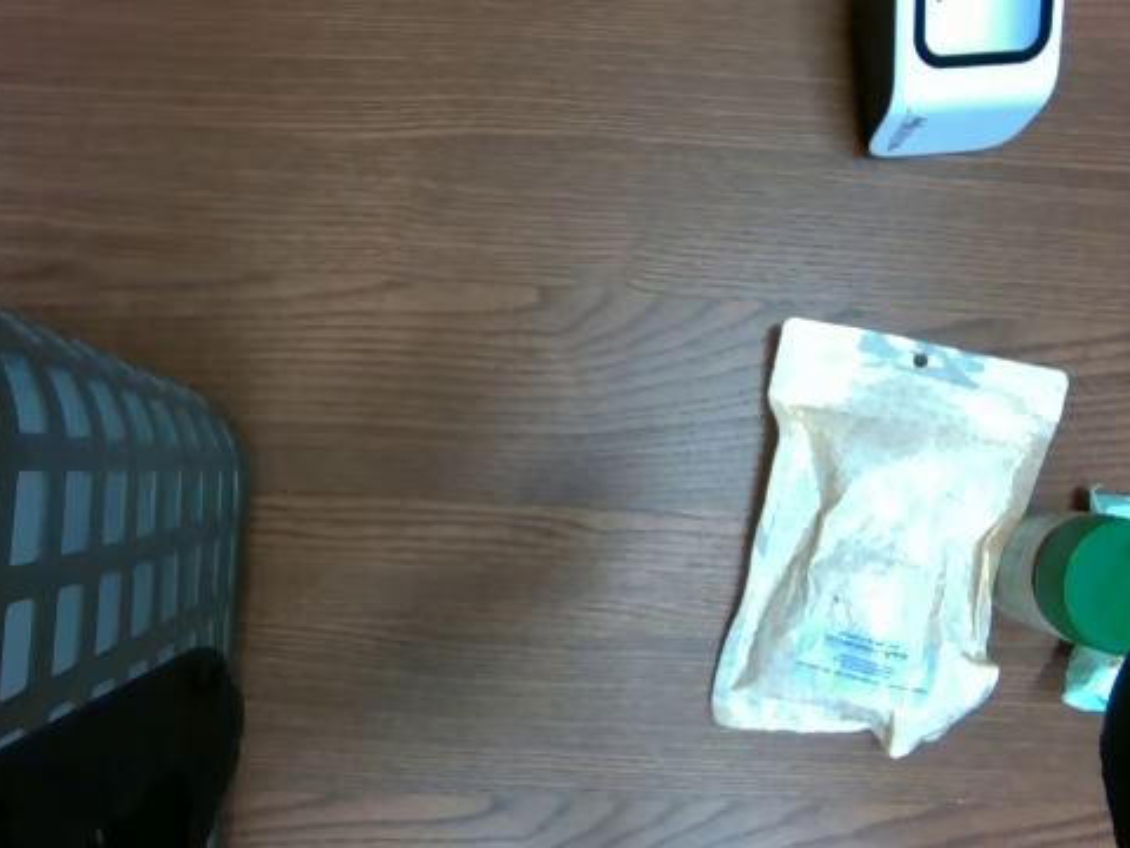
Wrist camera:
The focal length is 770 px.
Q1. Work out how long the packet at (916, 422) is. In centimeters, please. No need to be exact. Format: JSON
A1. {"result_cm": 22}

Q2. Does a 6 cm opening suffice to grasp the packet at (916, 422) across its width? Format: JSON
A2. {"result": false}

